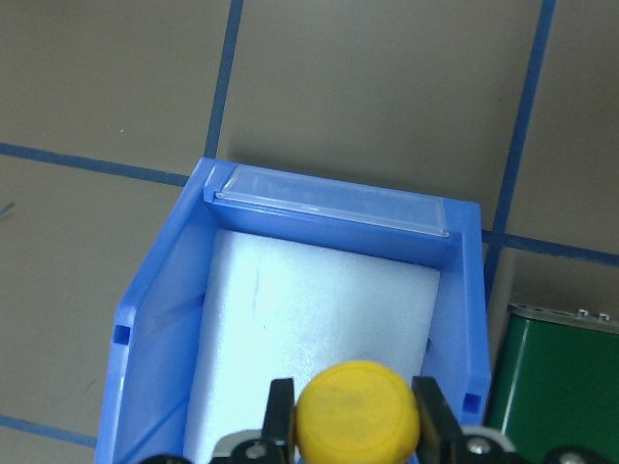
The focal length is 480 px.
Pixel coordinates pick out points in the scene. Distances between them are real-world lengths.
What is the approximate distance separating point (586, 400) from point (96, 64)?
441 millimetres

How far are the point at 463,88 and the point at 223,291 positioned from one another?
0.787 ft

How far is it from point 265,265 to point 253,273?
0.011 m

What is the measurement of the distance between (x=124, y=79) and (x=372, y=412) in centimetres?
34.6

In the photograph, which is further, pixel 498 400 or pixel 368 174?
pixel 368 174

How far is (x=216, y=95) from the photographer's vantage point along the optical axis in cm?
37.9

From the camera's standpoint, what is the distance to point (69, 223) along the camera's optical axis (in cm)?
40.3

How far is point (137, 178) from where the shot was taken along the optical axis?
39.2cm

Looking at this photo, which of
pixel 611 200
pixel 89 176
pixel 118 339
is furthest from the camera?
pixel 89 176

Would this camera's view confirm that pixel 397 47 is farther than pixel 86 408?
No

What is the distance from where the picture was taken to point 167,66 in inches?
15.00

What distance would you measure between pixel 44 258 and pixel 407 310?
306mm

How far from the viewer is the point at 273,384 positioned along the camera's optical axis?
0.487 feet

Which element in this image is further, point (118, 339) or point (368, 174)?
point (368, 174)

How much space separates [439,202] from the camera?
12.41 inches

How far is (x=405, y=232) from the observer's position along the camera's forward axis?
306 mm

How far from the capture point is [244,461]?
4.32 inches

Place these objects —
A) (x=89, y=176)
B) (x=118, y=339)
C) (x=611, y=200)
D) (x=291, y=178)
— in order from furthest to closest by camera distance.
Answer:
(x=89, y=176), (x=611, y=200), (x=291, y=178), (x=118, y=339)

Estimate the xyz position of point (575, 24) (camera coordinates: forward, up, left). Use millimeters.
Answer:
(346, 154, -196)

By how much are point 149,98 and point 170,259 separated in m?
0.162

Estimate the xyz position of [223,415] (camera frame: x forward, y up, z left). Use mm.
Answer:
(376, -145, 68)

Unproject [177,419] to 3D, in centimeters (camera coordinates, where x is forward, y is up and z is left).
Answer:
(35.9, -14.1, 9.9)

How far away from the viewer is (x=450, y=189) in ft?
1.206
